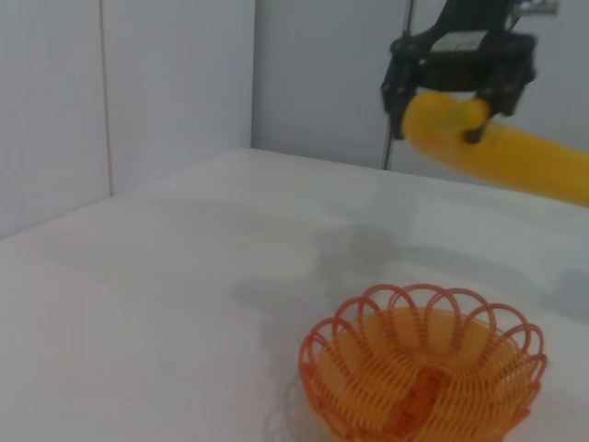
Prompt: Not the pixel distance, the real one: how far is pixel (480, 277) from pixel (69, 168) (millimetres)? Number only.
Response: 433

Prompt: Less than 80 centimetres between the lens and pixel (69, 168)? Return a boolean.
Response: True

